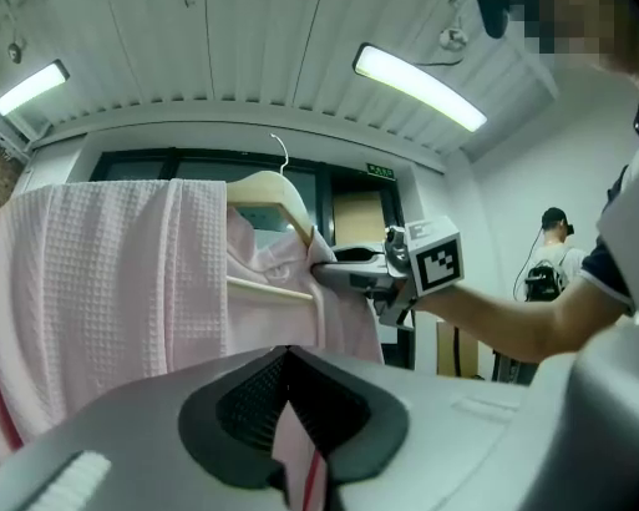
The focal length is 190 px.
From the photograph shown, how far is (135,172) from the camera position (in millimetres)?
1372

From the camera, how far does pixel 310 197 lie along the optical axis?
2.00 meters

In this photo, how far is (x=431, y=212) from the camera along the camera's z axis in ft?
6.29

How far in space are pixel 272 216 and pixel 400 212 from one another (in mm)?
1438

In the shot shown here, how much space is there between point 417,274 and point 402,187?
2276 millimetres

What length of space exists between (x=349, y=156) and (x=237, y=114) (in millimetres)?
1197

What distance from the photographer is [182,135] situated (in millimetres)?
1348

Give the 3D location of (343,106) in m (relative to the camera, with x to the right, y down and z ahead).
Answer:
(0.266, -1.414, 1.539)

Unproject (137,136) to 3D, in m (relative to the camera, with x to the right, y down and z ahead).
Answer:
(-1.774, -1.236, 1.175)

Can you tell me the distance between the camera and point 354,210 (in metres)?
2.09

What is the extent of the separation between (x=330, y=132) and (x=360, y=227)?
1.01m

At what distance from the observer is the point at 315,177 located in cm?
203.4

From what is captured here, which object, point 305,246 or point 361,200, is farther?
point 361,200

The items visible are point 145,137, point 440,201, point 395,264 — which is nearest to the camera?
point 395,264

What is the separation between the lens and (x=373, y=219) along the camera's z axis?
2083 mm

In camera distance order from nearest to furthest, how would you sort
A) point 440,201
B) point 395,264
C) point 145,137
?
point 395,264 < point 145,137 < point 440,201

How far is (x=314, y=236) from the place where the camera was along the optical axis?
0.814 ft

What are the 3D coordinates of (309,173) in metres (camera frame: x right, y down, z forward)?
(-0.097, -0.926, 2.036)

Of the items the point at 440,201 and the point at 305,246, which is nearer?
the point at 305,246

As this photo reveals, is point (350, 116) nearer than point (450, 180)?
Yes

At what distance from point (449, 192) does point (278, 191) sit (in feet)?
8.65

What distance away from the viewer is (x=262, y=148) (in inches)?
66.84

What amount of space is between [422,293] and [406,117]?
2.20m
